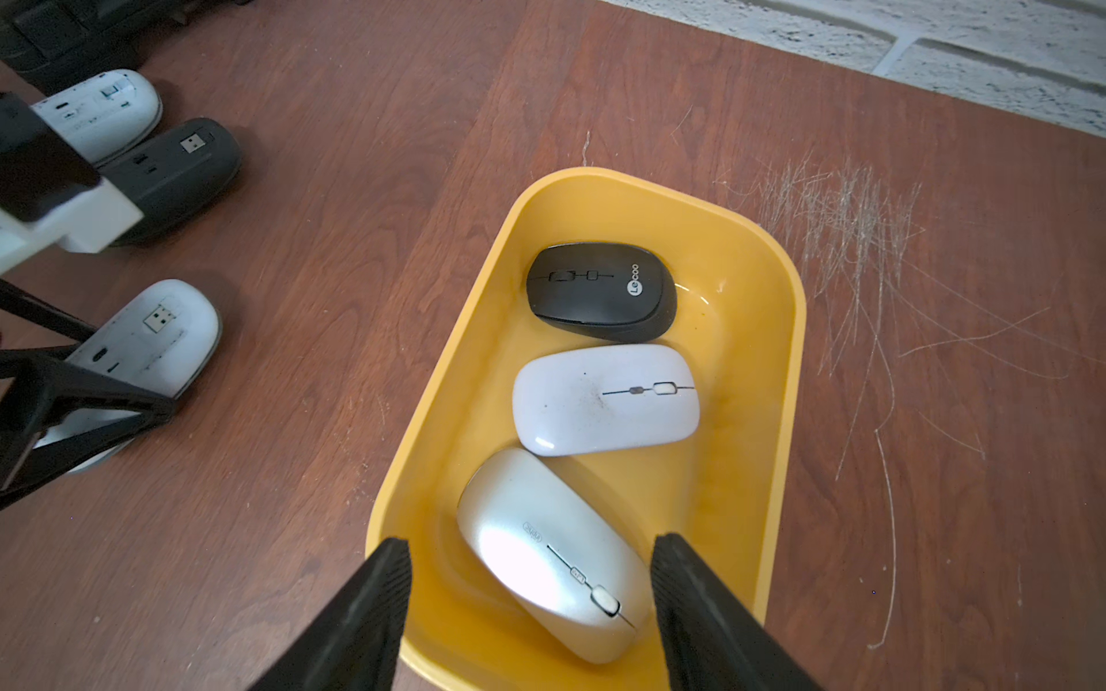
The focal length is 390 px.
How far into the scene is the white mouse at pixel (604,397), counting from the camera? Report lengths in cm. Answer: 22.3cm.
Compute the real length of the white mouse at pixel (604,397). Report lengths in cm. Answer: Around 10.9cm, longest side.
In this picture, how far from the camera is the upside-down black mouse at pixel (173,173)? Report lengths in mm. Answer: 266mm or so.
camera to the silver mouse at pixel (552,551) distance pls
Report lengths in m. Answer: Approximately 0.196m.
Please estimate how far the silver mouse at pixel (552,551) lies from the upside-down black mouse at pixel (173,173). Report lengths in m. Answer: I get 0.337m.
